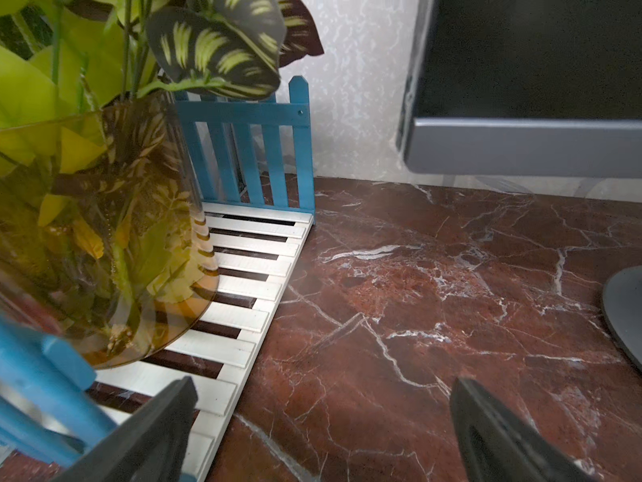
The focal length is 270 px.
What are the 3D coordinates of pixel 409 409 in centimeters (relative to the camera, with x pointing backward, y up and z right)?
(-19.9, -11.6, 6.5)

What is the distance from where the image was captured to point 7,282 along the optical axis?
6.15 inches

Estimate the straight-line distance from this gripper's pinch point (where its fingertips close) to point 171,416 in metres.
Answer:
0.048

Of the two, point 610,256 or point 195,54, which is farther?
point 610,256

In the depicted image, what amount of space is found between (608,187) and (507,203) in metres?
0.151

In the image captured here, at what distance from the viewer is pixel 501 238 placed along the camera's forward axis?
0.344 m

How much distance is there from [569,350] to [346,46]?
0.438 metres

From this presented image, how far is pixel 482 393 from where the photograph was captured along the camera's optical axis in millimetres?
81

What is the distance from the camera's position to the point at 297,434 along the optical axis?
0.619ft

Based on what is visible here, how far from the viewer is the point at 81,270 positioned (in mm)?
180

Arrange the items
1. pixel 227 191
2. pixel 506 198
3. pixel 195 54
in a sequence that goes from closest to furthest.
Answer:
pixel 195 54, pixel 227 191, pixel 506 198

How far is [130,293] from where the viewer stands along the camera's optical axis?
213mm

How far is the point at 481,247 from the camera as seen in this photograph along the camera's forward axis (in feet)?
1.091

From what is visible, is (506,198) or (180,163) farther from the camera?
(506,198)

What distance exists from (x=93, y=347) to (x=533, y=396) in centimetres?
33.6

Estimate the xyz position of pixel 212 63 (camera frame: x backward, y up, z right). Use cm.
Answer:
(-11.4, 7.0, -4.6)

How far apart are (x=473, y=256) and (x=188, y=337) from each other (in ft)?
1.024

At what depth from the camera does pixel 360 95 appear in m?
0.438

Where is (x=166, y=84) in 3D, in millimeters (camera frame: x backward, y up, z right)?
(-136, 74, -78)

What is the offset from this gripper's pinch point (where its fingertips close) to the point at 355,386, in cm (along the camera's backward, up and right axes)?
(-11.6, -5.7, 2.7)

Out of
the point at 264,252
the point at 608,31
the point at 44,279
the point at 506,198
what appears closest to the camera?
the point at 608,31

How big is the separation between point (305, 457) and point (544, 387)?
7.35 inches

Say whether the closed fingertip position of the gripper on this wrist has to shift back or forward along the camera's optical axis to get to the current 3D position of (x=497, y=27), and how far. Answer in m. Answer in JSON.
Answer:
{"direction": "back", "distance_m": 0.029}

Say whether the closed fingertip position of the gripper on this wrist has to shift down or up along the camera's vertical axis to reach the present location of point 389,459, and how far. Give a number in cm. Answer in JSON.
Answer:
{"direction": "down", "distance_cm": 8.3}

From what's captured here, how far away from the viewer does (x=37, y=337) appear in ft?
0.249

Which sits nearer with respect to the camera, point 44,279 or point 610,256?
point 44,279

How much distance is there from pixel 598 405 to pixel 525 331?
6.2 cm
